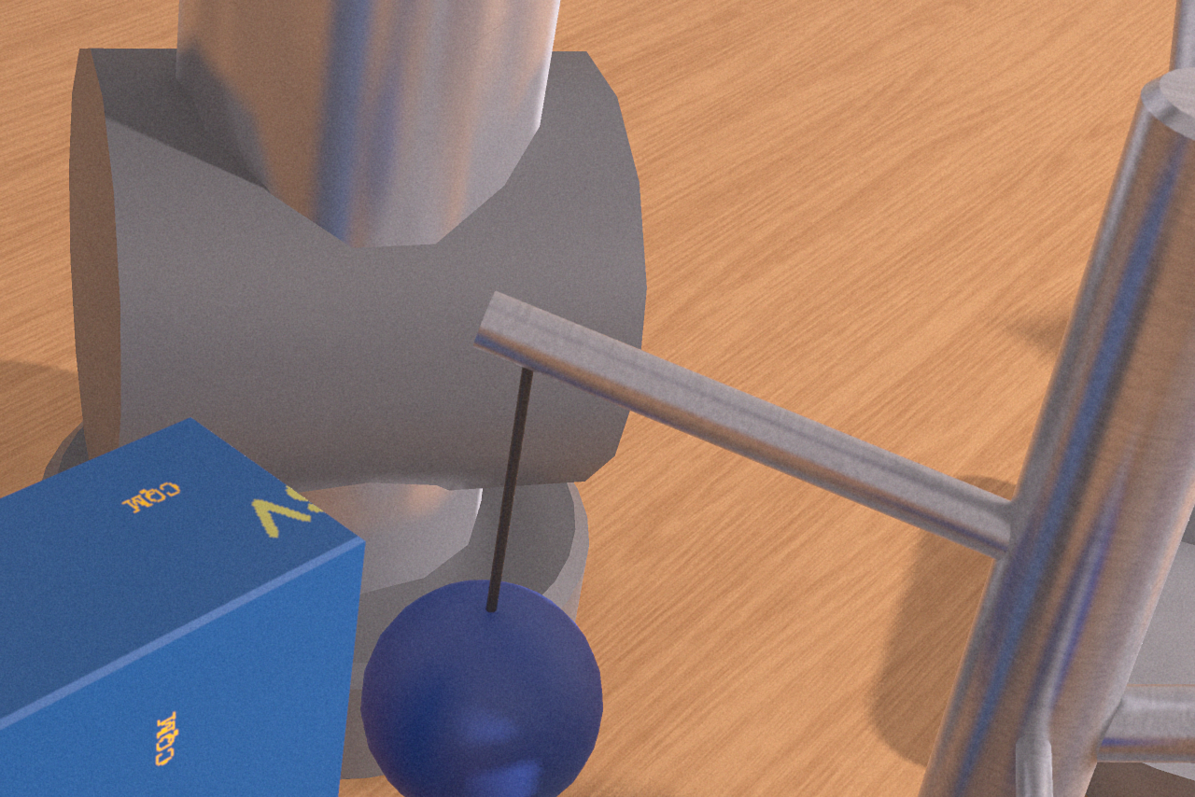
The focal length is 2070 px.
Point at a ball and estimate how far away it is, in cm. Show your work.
Location: (482, 695)
Edges: (362, 688), (601, 688)
Apparent size = 601 − 362 = 239 px
Physical size ≈ 4.1 cm
Distance = focal length × physical size / apparent size = 2070 × 4.1 / 239 = 35.5 cm
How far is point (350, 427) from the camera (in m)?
0.43
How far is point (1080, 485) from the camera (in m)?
0.31
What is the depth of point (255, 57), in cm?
40.2
